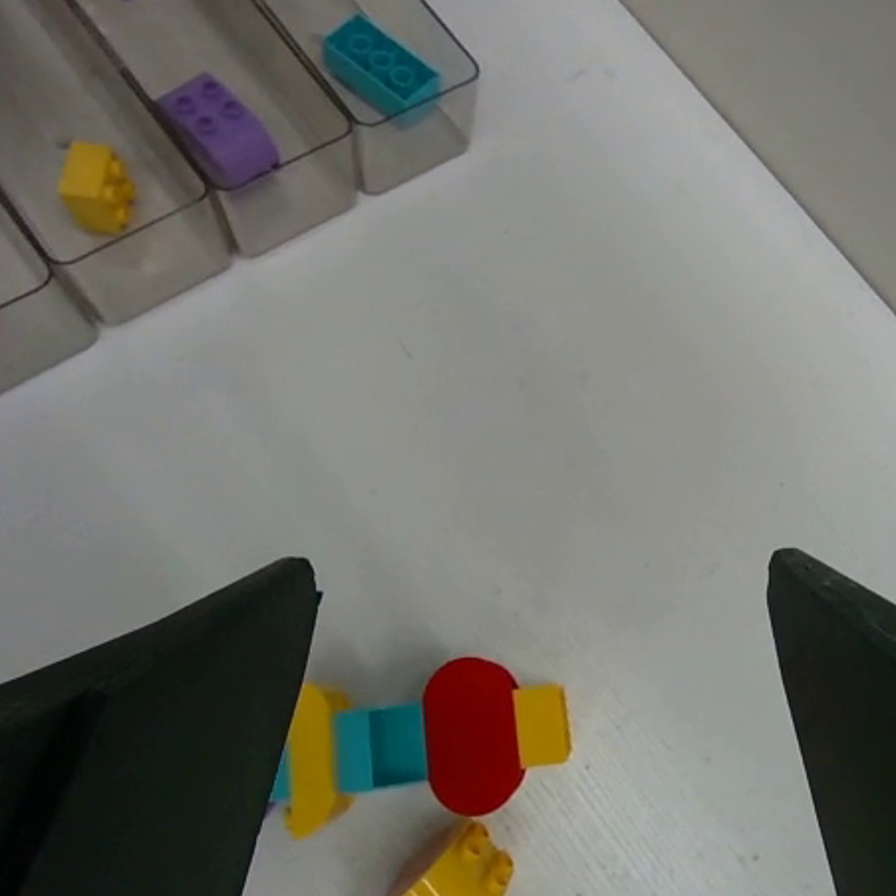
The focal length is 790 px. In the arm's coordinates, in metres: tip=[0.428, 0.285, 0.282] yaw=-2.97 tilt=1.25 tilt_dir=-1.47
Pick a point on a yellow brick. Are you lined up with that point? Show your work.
Yellow brick: at (98, 193)
Spot straight below the gripper: (457, 679)
Offset right in the image ≈ -0.186 m
Offset up in the image ≈ 0.231 m
Image right, in the arm's axes = (cos(yaw), sin(yaw)) = (cos(-2.97), sin(-2.97)) = (-0.985, -0.171)
Image up, in the arm's axes = (-sin(yaw), cos(yaw)) = (0.171, -0.985)
Move = offset right · image right + offset up · image up = -0.186 · (-0.985, -0.171) + 0.231 · (0.171, -0.985) = (0.223, -0.196) m
Goal = tip + move = (0.428, 0.285) + (0.223, -0.196) = (0.651, 0.089) m
Distance to move = √(0.223² + (-0.196)²) = 0.297 m
Lined up (within 0.02 m)? 0.297 ≥ 0.02, so no
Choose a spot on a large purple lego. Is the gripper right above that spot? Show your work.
Large purple lego: at (235, 149)
Spot straight below the gripper: (457, 679)
Offset right in the image ≈ -0.125 m
Offset up in the image ≈ 0.263 m
Image right, in the arm's axes = (cos(yaw), sin(yaw)) = (cos(-2.97), sin(-2.97)) = (-0.985, -0.171)
Image up, in the arm's axes = (-sin(yaw), cos(yaw)) = (0.171, -0.985)
Move = offset right · image right + offset up · image up = -0.125 · (-0.985, -0.171) + 0.263 · (0.171, -0.985) = (0.168, -0.238) m
Goal = tip + move = (0.428, 0.285) + (0.168, -0.238) = (0.596, 0.047) m
Distance to move = √(0.168² + (-0.238)²) = 0.291 m
Lined up (within 0.02 m)? 0.291 ≥ 0.02, so no
